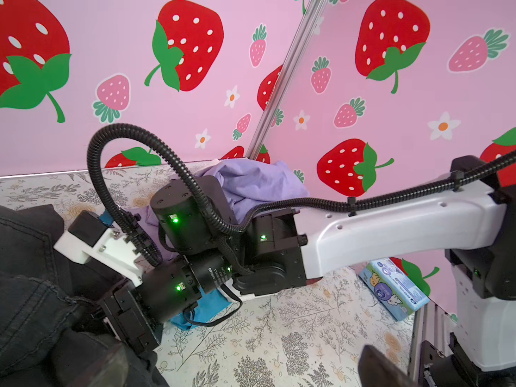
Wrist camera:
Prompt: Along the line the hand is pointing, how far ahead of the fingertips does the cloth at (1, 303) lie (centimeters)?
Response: ~8.5 cm.

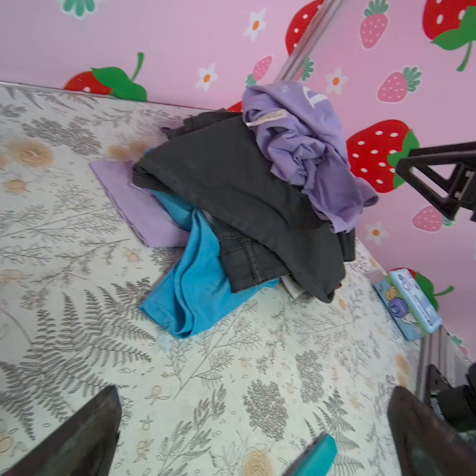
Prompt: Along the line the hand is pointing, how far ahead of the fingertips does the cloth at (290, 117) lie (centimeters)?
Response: ~34.0 cm.

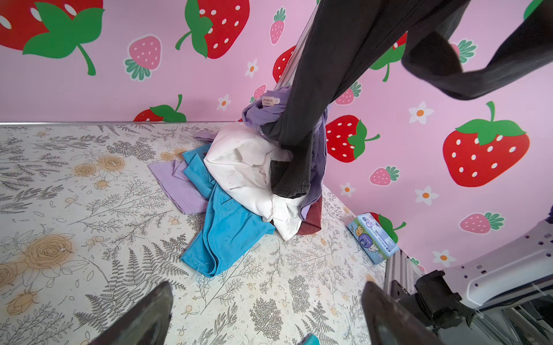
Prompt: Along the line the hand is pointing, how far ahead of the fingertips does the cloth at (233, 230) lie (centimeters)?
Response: ~24.4 cm.

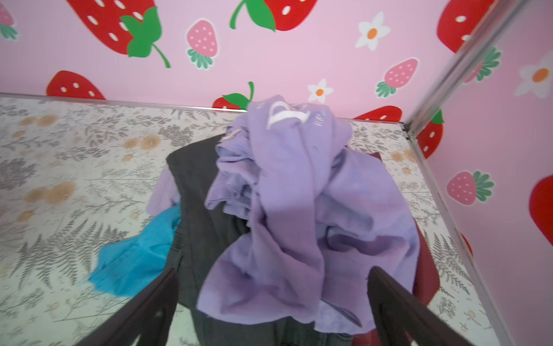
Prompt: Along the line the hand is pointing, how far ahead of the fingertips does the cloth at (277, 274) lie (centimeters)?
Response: ~5.4 cm.

